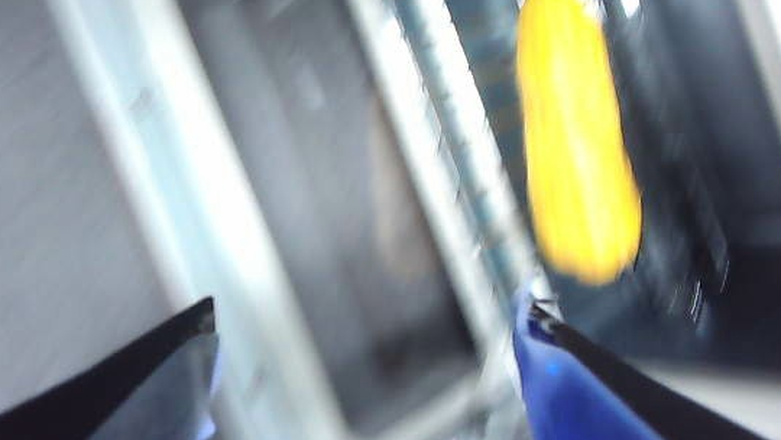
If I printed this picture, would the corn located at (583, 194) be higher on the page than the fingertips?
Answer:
yes
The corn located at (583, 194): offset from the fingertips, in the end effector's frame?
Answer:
91 millimeters right, 31 millimeters down and 144 millimeters forward
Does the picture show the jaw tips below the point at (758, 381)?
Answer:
no
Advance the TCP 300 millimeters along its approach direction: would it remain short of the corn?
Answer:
no
